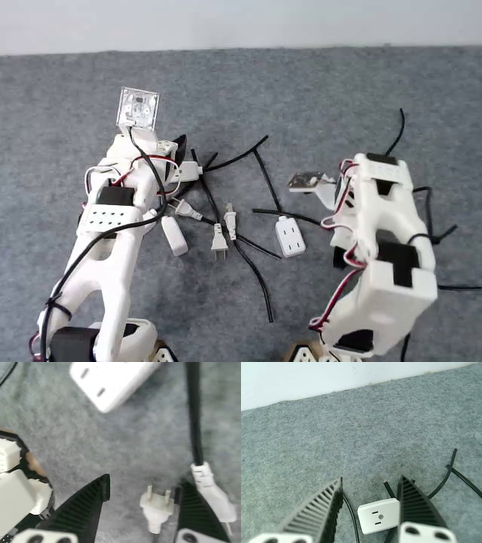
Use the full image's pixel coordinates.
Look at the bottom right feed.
[INFO] farther from camera (point <273, 441> vs point <478, 498>): point <273, 441>
[INFO] dist point <478, 498> to the single white outlet socket at <378, 514>: 13.1cm
[INFO] camera range to point <455, 477>: 23.3cm
[INFO] farther item, the single white outlet socket at <378, 514> vs point <340, 468>: point <340, 468>
[INFO] Euclidean distance point <455, 477> to point <340, 468>: 16.1cm
[INFO] measured distance point <418, 454> to point <474, 506>: 9.5cm
